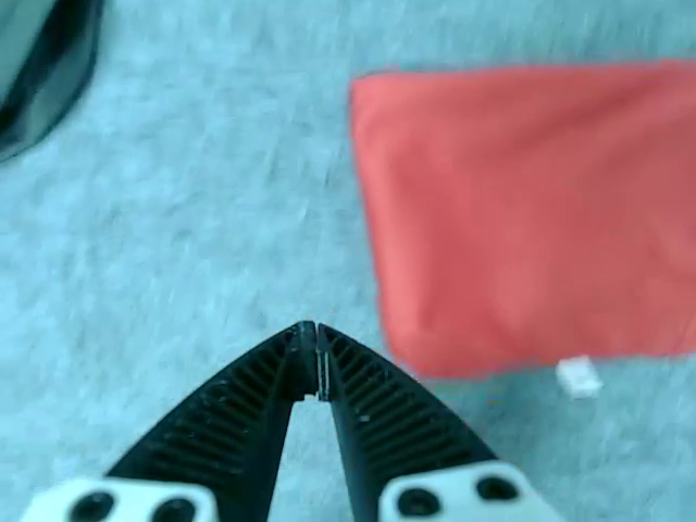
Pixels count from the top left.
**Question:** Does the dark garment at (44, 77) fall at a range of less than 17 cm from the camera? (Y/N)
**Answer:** N

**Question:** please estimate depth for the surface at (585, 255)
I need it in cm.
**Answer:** 24.8 cm

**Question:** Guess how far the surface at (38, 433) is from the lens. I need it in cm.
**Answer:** 26.6 cm

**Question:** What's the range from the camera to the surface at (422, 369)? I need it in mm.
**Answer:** 257 mm

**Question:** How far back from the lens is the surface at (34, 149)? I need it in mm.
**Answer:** 235 mm

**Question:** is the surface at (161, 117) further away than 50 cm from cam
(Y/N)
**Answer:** N

